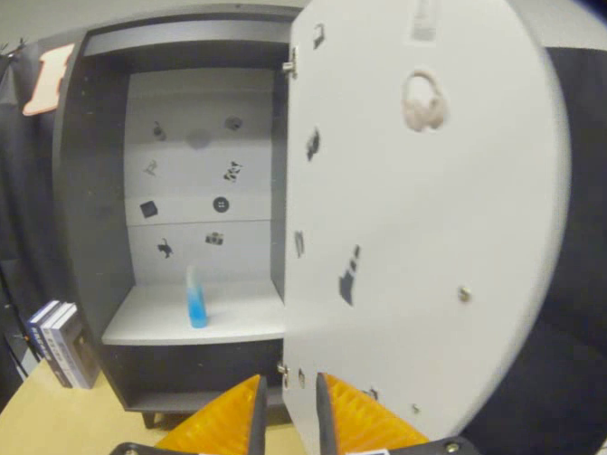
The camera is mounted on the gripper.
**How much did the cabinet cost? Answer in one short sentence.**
The photo can't show what the cabinet cost.

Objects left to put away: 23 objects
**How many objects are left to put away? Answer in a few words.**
23 objects

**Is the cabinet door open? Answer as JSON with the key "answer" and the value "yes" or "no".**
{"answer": "yes"}

**Am I right that point column 90, row 312 is closer to the camera than the small blue bottle at column 196, row 301, or not?**
Yes.

**Check whether the distance from the camera to point column 90, row 366 exceeds 300 mm.**
Yes.

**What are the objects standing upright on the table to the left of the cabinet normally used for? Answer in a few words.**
Reading

**Which object has the greater depth, the pale shelf at column 157, row 319 or point column 259, row 270?**
That's point column 259, row 270.

**Camera-to-point column 284, row 87 range?**
Maybe 590 mm.

